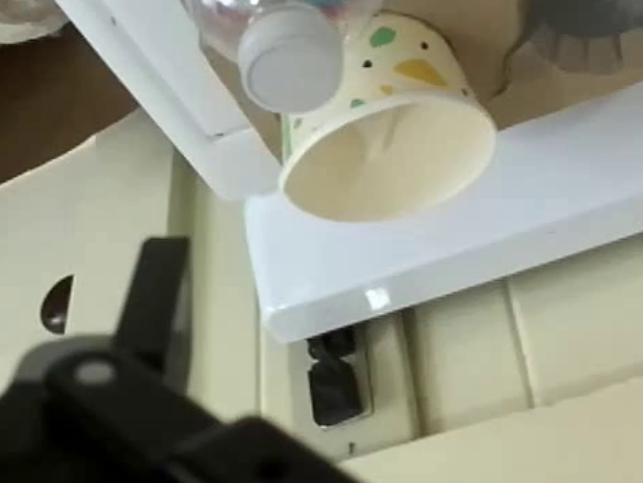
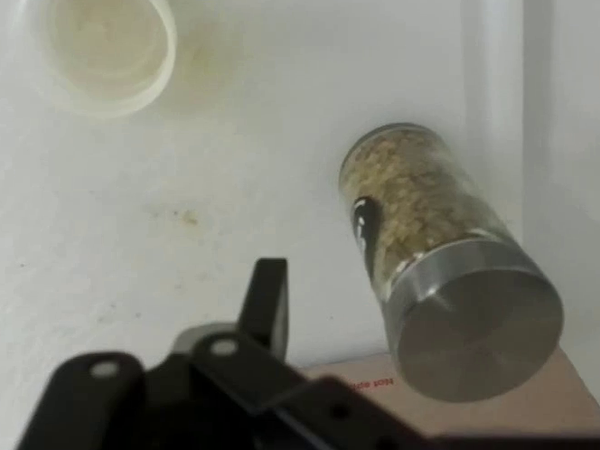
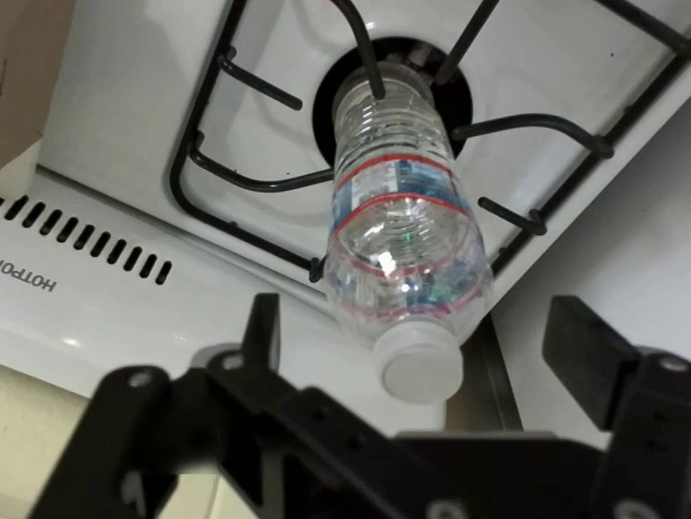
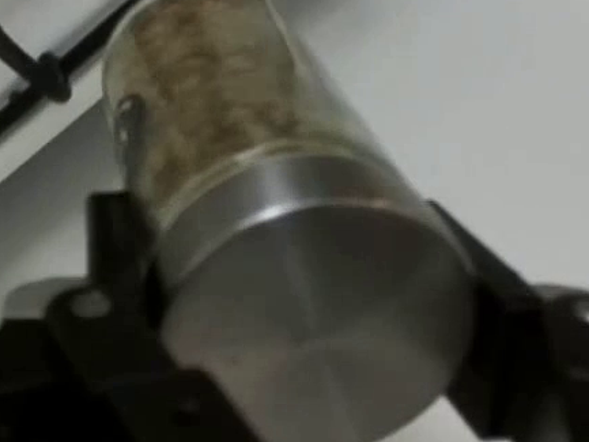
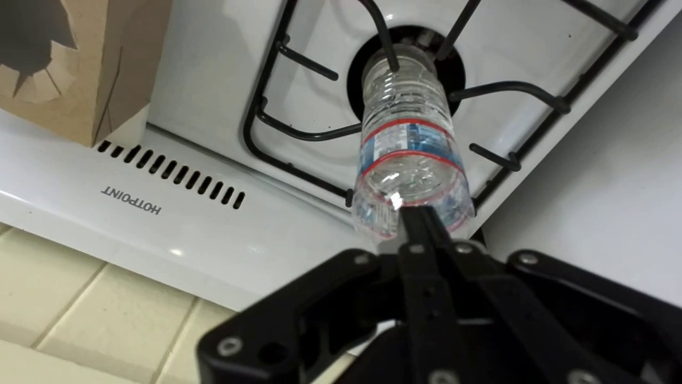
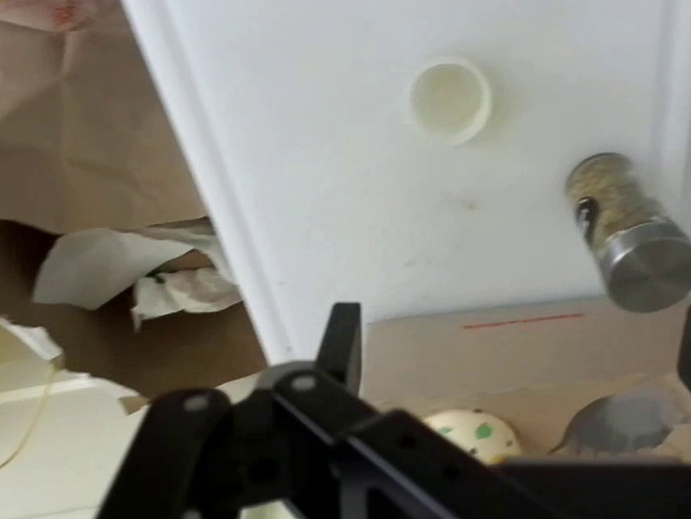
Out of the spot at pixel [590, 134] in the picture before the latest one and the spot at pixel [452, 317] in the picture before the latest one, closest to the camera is the spot at pixel [452, 317] in the picture before the latest one.
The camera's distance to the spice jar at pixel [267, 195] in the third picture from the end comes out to 0.133 meters.
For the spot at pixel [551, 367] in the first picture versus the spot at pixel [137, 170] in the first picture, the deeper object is the spot at pixel [137, 170] in the first picture.
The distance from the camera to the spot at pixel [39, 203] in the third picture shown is 0.325 meters.
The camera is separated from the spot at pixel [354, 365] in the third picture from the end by 0.145 meters.
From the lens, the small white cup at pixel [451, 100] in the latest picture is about 0.321 meters away.
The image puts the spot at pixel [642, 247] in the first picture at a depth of 0.560 meters.
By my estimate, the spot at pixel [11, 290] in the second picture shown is 0.256 meters from the camera.
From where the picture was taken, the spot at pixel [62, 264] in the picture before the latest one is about 0.320 meters away.
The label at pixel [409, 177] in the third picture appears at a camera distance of 0.212 meters.
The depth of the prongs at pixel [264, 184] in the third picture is 0.314 meters.
